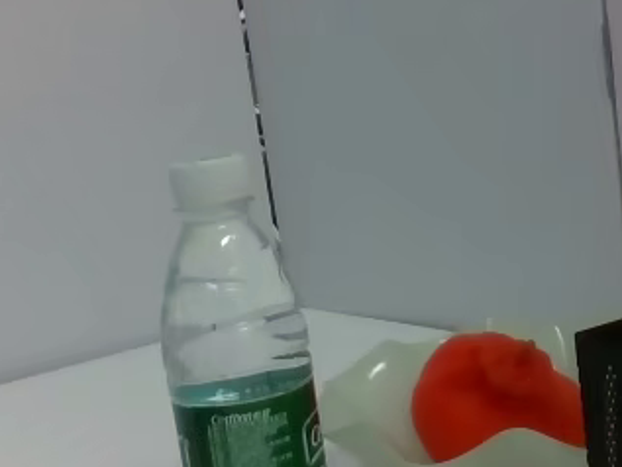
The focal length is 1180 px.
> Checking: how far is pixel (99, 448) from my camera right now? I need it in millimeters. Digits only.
729
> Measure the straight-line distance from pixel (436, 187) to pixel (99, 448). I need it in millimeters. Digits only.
313
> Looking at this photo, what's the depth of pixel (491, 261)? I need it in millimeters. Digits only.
844
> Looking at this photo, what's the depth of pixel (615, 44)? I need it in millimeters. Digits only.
717
